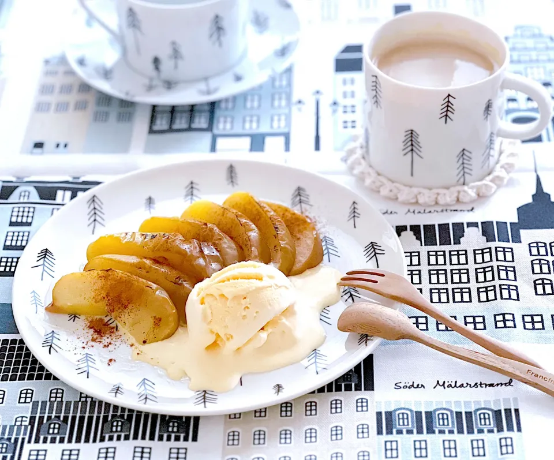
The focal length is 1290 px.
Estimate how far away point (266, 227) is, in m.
0.705
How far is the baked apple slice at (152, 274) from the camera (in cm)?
68.0
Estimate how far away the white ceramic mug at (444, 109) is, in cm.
74.0
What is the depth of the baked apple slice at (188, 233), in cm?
70.1
